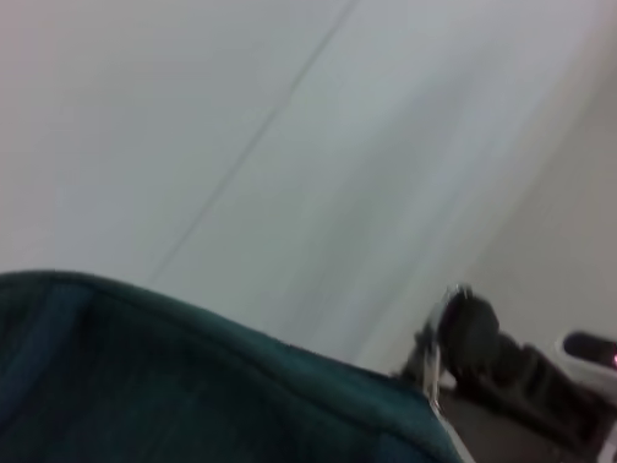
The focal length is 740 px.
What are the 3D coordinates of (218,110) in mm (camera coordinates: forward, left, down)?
(618, 75, -100)

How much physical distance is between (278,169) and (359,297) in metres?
0.46

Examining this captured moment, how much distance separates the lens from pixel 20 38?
0.43 metres

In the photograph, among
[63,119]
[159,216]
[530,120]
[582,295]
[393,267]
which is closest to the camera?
[63,119]

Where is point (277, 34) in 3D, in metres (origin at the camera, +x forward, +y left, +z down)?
(0.633, 0.026, -0.165)

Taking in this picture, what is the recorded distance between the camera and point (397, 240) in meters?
1.17

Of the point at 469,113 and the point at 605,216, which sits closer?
the point at 469,113

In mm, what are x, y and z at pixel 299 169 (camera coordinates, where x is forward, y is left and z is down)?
(782, 10, -65)

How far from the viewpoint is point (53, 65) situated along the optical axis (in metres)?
0.46

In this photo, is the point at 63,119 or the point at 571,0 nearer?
the point at 63,119

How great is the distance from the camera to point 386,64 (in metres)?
0.82

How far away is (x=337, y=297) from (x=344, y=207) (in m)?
0.19

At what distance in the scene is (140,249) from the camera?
62.8cm

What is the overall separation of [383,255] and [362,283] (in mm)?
54

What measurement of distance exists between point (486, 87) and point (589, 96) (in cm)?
71.1

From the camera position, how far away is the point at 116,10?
0.48 meters

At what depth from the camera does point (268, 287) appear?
2.865 feet

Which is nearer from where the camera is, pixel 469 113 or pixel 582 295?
pixel 469 113

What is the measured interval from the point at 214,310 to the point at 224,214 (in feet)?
0.44

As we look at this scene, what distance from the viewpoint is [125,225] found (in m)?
0.59

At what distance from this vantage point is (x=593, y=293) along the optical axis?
1.72m

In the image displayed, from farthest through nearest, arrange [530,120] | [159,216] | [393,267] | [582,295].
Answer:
[582,295], [530,120], [393,267], [159,216]

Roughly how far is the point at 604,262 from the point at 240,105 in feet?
4.34
